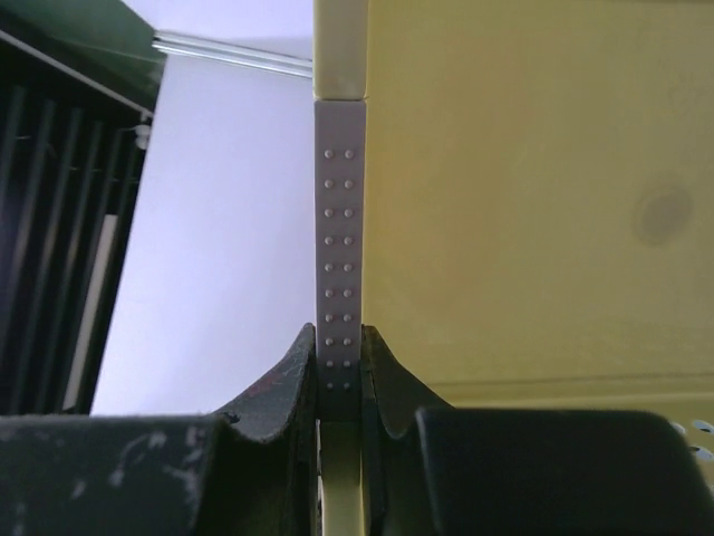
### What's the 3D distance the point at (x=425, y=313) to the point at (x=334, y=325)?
About 5.4 in.

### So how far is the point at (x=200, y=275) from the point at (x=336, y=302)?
About 34.4 in.

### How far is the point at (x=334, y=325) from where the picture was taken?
About 4.7 in.

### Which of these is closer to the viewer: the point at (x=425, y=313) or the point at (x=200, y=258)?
The point at (x=425, y=313).

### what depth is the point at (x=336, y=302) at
About 4.6 in.

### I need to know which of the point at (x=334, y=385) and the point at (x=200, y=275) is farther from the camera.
The point at (x=200, y=275).

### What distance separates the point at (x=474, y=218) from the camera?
About 9.2 in.

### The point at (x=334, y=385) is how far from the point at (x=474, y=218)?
About 5.7 in.

